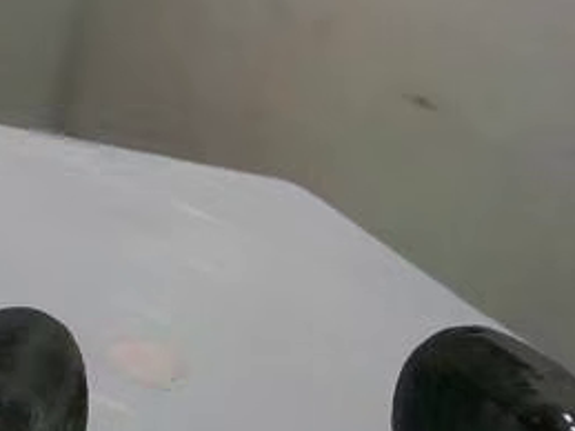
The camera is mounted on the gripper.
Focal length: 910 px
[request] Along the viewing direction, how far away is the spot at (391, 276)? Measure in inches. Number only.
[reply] 30.6
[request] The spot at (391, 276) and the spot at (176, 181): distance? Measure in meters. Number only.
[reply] 0.203
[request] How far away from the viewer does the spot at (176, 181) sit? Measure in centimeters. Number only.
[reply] 79.4
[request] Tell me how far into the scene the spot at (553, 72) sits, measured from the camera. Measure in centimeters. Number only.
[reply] 98.7
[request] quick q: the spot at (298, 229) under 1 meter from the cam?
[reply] yep
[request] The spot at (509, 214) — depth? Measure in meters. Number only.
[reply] 0.997
